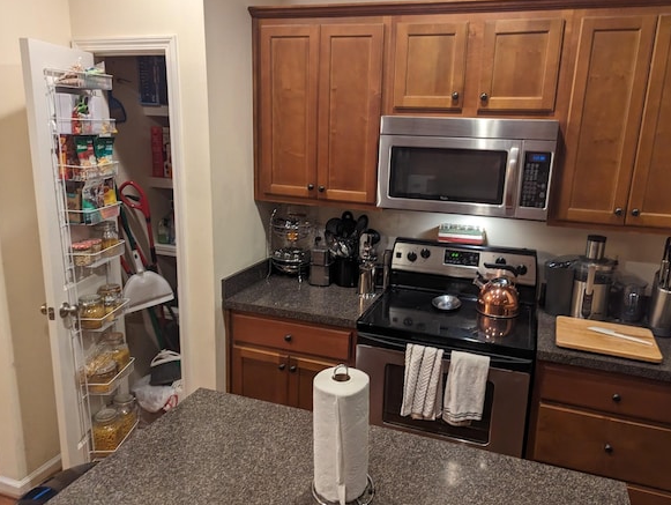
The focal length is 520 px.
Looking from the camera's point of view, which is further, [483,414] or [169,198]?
[169,198]

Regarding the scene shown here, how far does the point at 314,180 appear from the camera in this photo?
8.93ft

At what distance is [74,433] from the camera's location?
2.40 m

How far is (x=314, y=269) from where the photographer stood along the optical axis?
2842 millimetres

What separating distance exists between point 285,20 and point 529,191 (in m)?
1.45

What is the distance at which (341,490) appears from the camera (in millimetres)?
1106

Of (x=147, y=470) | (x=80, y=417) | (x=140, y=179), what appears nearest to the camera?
(x=147, y=470)

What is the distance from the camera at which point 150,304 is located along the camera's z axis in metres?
2.91

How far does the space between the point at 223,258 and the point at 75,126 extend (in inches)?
34.2

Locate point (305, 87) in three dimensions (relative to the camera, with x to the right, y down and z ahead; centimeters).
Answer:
(-15, -83, 263)

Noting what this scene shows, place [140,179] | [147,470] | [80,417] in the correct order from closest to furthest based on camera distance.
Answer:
1. [147,470]
2. [80,417]
3. [140,179]

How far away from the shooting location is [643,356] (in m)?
2.01

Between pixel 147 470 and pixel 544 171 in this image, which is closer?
pixel 147 470

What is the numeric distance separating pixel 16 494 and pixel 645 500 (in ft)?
9.38

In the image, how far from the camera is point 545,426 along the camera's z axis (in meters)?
2.16

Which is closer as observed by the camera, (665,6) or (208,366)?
(665,6)

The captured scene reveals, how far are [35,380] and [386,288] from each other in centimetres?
182

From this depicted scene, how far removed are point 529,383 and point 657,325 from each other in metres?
0.68

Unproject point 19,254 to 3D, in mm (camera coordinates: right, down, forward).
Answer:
(-1462, 11, 2427)

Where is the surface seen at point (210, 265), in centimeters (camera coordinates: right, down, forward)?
(-61, 6, 254)

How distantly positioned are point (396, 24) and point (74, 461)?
2517 mm

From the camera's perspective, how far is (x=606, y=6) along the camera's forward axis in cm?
213

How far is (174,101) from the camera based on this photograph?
239 centimetres
